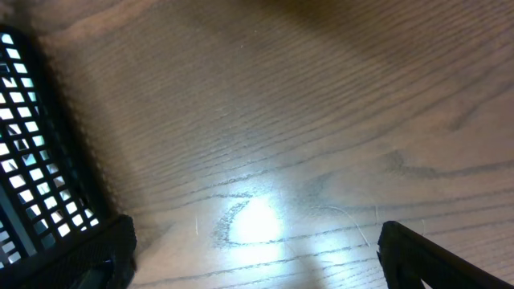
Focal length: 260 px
The black basket located at x=58, y=217 lies ahead of the gripper tips, along the gripper axis, by 91 mm.
In this image, the black basket located at x=58, y=217 sits on the gripper's left.
